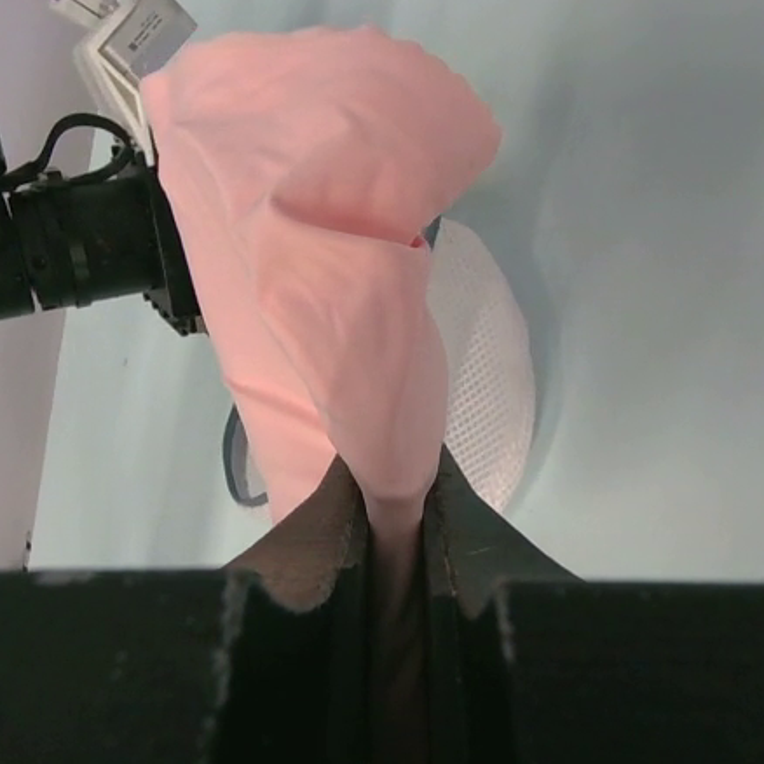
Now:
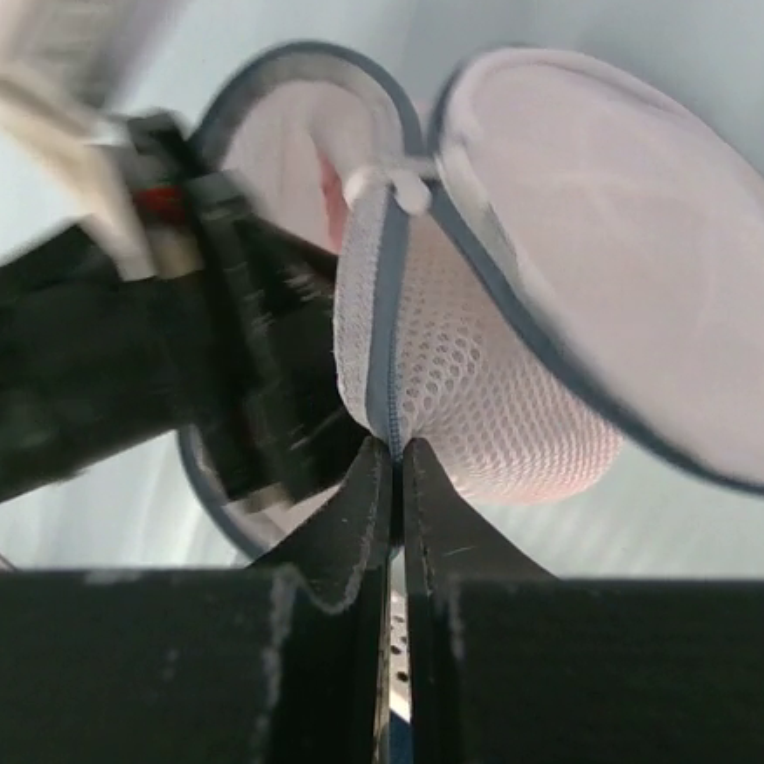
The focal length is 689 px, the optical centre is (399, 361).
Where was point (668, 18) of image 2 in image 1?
[564, 232]
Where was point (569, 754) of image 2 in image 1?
on the gripper
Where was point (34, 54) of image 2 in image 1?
moved
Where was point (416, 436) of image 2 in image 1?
moved
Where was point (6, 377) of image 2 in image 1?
moved
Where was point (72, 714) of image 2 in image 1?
on the gripper
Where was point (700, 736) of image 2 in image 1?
on the gripper
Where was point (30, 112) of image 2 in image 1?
moved
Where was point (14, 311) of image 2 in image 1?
moved
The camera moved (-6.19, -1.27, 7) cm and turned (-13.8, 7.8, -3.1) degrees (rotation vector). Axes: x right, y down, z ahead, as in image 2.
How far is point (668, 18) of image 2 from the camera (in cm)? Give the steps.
Match in image 1: (564, 232)
Lens distortion: small
Without the rotation = (564, 232) rotated by (13.8, -7.8, 3.1) degrees = (487, 61)
Parallax in x = 487 - 668 = -181 px
Pixels from centre = 487 - 399 = 88 px
Depth = (focal length × move right - pixels from centre × move ahead) / parallax = (689 × (-6.19) - 88 × 7) / (-181) = (-4264.91 - 616) / (-181) = -4880.91 / (-181) = 27.0 cm
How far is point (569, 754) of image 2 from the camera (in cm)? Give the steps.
Match in image 1: it moves with the camera, so can't triangulate
Depth by eye ≈ 3.0 cm
